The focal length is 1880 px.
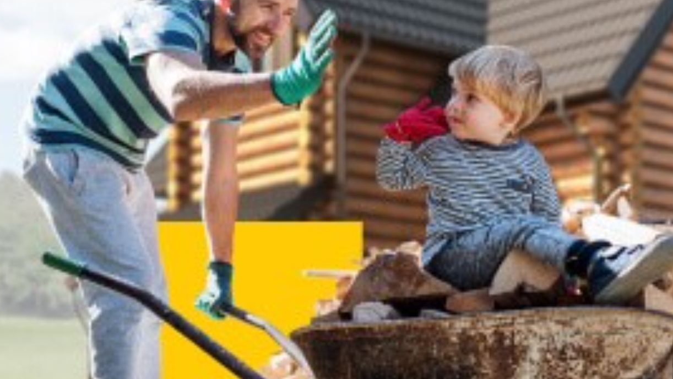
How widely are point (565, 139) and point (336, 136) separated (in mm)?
1969

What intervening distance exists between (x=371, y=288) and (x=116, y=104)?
3.03ft

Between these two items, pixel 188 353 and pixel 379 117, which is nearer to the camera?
pixel 188 353

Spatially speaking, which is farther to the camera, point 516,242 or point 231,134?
point 231,134

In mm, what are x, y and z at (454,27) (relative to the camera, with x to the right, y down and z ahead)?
(1018, -1404, 16257)

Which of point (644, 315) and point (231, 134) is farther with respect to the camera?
point (231, 134)

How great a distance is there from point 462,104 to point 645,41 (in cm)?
1085

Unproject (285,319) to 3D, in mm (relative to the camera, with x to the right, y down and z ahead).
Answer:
(-215, 547, 7915)

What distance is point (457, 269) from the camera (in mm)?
4380

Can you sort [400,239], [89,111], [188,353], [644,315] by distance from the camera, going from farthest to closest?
[400,239]
[188,353]
[89,111]
[644,315]

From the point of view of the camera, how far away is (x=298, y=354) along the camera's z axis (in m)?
4.54

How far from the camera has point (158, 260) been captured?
521cm

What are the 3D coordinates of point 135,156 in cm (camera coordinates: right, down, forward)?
(-54, -9, 506)

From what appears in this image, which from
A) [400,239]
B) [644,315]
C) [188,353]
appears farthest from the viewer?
[400,239]

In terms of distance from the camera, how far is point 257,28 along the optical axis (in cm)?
469

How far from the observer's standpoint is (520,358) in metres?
4.09

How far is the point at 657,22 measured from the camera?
1507 centimetres

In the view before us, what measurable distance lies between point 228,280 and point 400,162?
982 mm

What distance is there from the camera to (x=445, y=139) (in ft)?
14.6

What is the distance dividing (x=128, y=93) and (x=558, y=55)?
10.8 metres

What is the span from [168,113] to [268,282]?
311 cm

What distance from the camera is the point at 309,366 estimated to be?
4.43 metres

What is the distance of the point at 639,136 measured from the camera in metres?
15.4
